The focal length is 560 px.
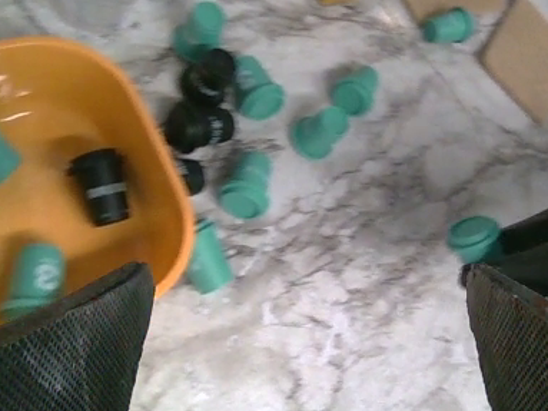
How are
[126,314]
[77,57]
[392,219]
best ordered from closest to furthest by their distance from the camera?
[126,314], [77,57], [392,219]

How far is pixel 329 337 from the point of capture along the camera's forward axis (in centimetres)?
40.6

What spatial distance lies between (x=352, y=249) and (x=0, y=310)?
24.8cm

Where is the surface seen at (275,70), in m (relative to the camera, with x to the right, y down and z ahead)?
(0.002, -0.112, 0.468)

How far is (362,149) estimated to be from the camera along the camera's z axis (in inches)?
18.83

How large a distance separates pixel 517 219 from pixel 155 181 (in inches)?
14.34

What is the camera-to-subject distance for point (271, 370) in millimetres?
380

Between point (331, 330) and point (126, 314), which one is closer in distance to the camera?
point (126, 314)

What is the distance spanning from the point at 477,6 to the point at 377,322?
1.280 ft

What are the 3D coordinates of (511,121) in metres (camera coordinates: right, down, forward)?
(0.252, -0.090, 0.577)

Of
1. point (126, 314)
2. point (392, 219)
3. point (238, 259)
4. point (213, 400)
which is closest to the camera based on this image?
point (126, 314)

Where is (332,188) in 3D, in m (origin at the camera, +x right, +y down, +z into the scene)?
(0.048, -0.014, 0.452)

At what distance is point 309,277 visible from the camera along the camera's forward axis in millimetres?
416

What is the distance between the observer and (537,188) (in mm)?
559

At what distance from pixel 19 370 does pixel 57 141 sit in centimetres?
30.6

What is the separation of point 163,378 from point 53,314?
26.0 cm

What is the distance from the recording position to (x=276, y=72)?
1.538 feet

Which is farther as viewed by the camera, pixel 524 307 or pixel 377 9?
pixel 377 9

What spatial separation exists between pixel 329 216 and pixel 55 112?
0.21 m

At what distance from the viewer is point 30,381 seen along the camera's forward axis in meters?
0.09

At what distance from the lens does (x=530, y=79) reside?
0.60 metres

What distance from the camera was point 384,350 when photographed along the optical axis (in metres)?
0.42

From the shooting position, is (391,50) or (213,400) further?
(391,50)
